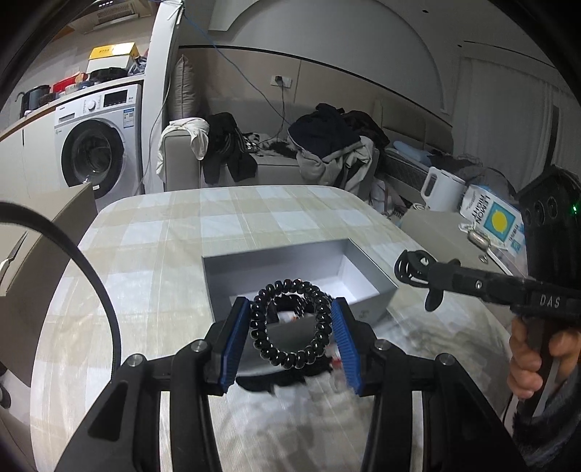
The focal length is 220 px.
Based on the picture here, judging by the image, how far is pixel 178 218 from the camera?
15.50 inches

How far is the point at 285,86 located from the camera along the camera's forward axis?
1.538 meters

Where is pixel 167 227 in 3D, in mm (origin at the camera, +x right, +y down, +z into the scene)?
(-224, -37, 363)

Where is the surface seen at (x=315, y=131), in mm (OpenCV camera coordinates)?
(154, -730, 1265)

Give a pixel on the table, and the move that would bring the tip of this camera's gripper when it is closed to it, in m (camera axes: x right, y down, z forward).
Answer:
[153,254], offset (-0.209, -0.025, 0.165)

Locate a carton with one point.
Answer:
[490, 218]

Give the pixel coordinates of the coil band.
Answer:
(261,327)

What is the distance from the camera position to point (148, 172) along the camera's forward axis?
1.092 meters

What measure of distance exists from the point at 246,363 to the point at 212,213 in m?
0.320

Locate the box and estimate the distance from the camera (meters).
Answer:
(367, 269), 0.257 meters

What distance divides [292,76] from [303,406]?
2.088 m

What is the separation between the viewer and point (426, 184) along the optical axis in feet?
2.891

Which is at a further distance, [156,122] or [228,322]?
[156,122]

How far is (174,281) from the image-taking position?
0.859ft

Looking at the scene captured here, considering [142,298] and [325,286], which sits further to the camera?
[325,286]

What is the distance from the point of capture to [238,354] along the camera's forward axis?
0.277 ft

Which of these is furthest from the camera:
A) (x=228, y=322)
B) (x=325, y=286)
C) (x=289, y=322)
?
(x=325, y=286)

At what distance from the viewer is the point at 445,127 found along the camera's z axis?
2.341m

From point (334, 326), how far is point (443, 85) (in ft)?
12.122

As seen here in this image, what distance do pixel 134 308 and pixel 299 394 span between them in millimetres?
206

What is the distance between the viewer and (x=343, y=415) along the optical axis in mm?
156
